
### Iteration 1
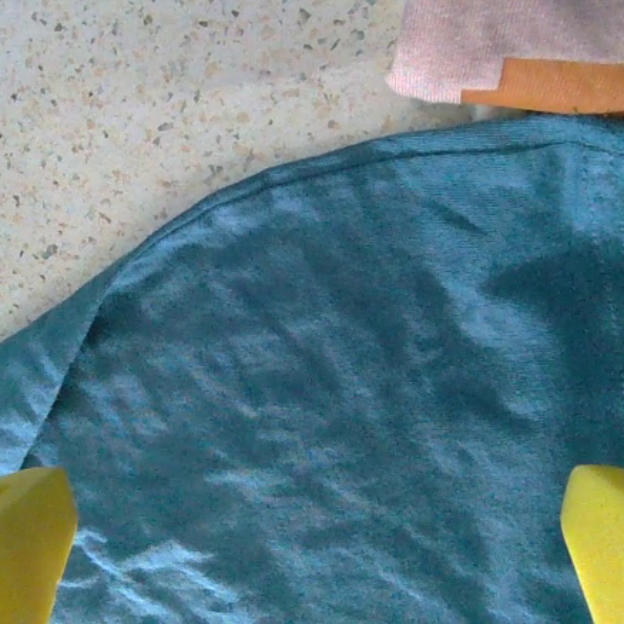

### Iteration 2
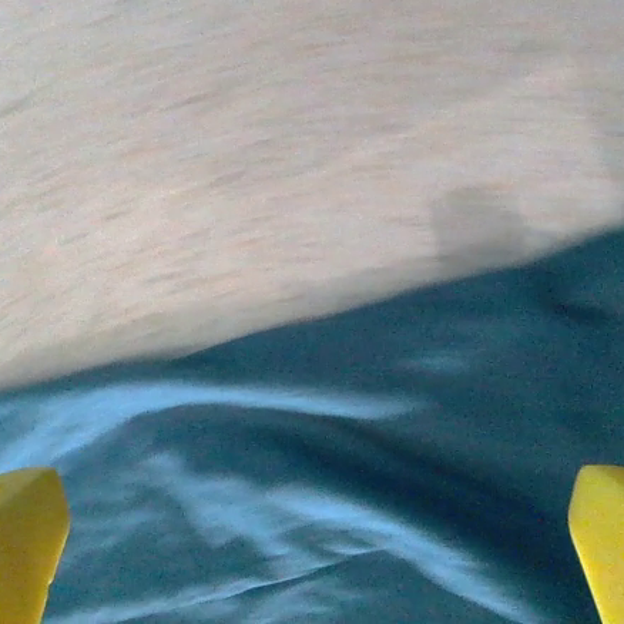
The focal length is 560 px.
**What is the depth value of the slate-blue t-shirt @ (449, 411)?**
19.0cm

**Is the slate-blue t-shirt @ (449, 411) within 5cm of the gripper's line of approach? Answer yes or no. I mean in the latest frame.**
no

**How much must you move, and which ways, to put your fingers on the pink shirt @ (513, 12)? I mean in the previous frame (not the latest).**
right 3.5cm, up 7.3cm, forward 4.1cm

